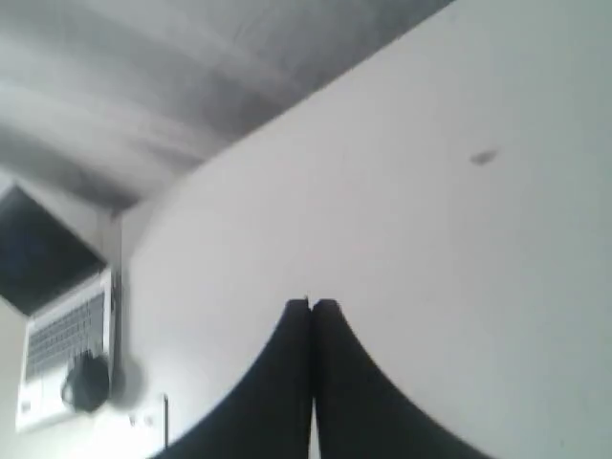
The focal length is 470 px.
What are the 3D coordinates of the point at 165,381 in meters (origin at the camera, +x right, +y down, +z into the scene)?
(-0.185, 0.231, 0.634)

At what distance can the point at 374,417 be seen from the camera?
6.9 centimetres

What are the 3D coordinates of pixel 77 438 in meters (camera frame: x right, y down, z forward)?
(-0.340, 0.345, 0.714)

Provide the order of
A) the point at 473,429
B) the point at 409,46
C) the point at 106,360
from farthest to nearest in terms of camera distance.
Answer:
the point at 106,360 > the point at 409,46 > the point at 473,429

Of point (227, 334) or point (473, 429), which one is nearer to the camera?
point (473, 429)

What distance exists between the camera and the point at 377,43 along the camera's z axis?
606 millimetres

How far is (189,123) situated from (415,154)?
356 mm

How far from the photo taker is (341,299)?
503mm

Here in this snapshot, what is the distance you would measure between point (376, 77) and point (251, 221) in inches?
9.64

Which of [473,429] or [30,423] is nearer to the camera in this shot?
[473,429]

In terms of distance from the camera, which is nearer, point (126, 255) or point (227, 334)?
point (227, 334)

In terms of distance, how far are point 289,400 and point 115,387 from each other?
2.367 ft

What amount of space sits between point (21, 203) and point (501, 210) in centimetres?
65.2

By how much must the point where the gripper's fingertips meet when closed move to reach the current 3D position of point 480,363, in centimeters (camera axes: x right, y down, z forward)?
(14.5, 9.8, 27.7)

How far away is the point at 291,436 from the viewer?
0.209ft

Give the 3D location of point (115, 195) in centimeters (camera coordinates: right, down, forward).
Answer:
(-33.9, -2.3, 84.8)

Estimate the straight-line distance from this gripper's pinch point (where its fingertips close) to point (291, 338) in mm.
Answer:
27

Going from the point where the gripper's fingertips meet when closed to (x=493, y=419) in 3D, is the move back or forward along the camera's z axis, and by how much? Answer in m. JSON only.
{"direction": "forward", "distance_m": 0.257}

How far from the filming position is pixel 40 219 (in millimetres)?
721

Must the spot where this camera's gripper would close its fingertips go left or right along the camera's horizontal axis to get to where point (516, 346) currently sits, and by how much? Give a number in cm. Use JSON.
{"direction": "right", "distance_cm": 17.0}

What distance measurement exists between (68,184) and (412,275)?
24.24 inches

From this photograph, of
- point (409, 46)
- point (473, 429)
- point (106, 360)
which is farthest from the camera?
point (106, 360)

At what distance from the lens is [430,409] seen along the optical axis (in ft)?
1.342

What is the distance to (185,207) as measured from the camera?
2.438 ft

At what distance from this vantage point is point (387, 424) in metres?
0.067

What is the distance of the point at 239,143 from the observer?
2.330 feet

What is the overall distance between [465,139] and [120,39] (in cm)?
41.8
